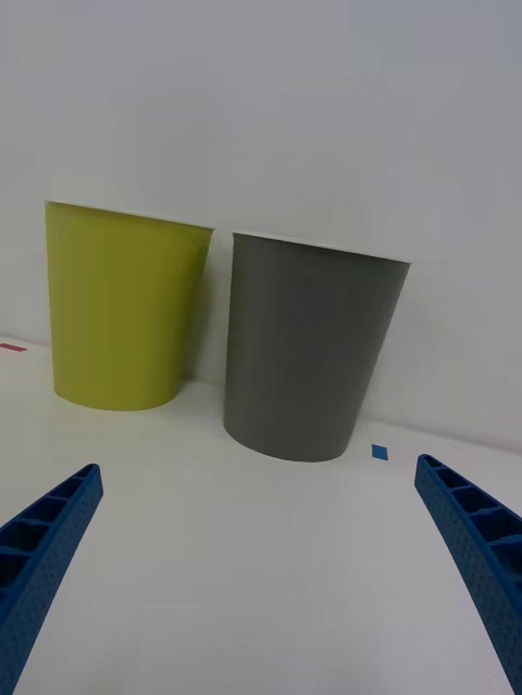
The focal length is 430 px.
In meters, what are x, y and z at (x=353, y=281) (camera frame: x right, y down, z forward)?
(0.088, -0.062, 0.398)

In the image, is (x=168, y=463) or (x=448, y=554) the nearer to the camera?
(x=448, y=554)

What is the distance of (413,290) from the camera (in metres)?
0.573

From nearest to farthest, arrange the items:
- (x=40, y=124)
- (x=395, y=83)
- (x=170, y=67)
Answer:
(x=395, y=83), (x=170, y=67), (x=40, y=124)

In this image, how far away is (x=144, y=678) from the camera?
0.714 ft

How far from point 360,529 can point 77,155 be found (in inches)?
23.69

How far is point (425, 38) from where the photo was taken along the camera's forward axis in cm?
49.2

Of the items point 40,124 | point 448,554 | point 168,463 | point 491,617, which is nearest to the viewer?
point 491,617

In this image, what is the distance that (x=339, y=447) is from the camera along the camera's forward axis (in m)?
0.490

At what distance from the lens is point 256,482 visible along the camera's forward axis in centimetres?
41.3

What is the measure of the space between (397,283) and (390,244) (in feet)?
0.505

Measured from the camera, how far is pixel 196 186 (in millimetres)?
586

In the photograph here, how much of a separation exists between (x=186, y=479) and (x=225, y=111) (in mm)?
460

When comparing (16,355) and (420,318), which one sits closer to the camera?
(420,318)

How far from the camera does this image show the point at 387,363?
60.7 centimetres

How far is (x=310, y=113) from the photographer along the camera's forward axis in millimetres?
535

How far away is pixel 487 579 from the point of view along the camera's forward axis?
0.099 metres

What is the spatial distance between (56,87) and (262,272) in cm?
43.5

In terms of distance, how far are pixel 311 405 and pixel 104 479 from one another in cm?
21.0

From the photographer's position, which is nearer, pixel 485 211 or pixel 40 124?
pixel 485 211

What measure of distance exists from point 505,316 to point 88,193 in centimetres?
60.4

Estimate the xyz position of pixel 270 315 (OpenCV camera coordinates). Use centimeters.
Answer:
(1.0, -3.3, 42.2)

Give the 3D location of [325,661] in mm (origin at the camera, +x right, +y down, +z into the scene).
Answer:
(38, 181, 243)
